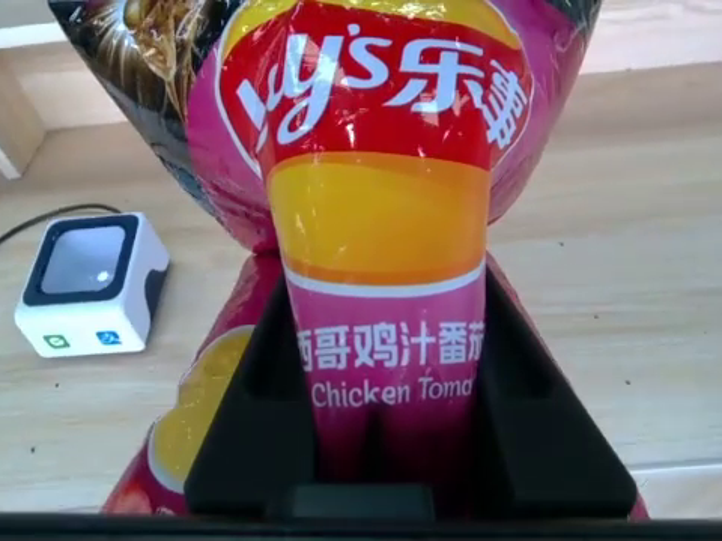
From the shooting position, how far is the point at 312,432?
0.071 metres

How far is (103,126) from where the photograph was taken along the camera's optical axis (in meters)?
0.645

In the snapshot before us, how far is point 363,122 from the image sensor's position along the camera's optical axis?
0.217ft

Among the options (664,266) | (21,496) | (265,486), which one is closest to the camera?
(265,486)

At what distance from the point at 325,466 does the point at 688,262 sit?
0.473 meters

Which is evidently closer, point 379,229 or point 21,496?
point 379,229

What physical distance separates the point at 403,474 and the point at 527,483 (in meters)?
0.020

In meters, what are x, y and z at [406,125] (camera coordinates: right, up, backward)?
(0.006, 0.019, -0.066)

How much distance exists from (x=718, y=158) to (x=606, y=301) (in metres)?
0.247

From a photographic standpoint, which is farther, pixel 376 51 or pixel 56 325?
pixel 56 325

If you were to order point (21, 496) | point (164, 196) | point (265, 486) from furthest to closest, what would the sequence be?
point (164, 196)
point (21, 496)
point (265, 486)

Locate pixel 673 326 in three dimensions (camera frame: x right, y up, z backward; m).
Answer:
(0.251, -0.046, -0.402)

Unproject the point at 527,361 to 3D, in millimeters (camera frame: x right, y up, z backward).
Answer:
(28, -15, -83)

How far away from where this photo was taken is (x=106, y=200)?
21.61 inches

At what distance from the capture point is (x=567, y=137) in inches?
22.12

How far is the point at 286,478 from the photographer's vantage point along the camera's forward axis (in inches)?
2.55

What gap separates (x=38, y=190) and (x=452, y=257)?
0.648 m

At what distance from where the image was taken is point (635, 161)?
53.0 centimetres

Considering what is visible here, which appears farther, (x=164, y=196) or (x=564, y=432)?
(x=164, y=196)

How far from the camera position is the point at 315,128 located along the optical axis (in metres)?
0.068

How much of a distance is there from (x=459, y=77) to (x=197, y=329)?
15.48 inches

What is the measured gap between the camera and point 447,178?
67 millimetres

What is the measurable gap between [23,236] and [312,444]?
577 mm
